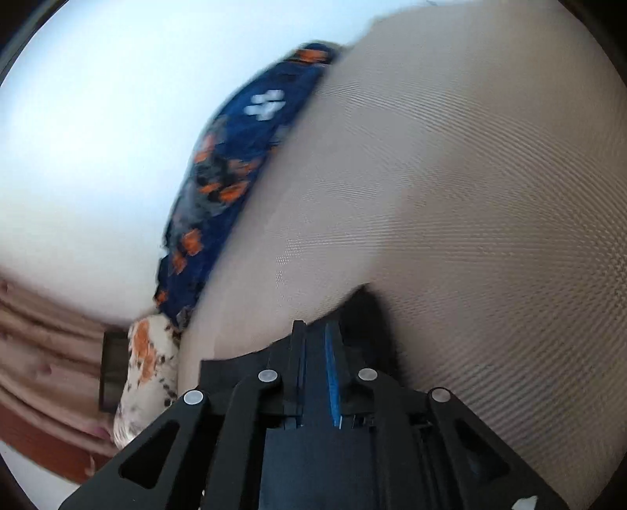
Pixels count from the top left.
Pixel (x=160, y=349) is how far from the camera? About 80.3cm.
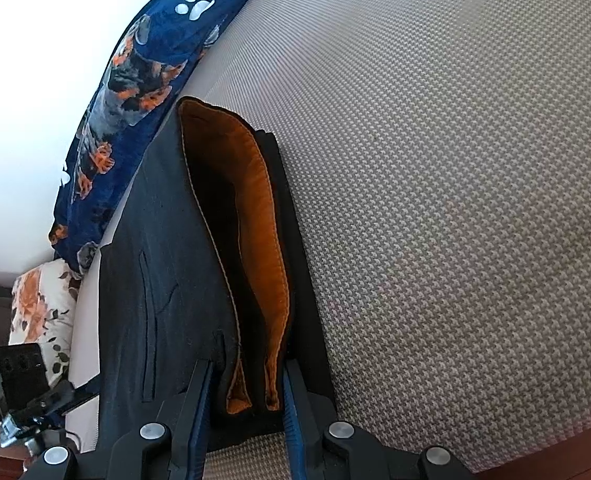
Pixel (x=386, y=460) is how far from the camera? About 6.0cm.
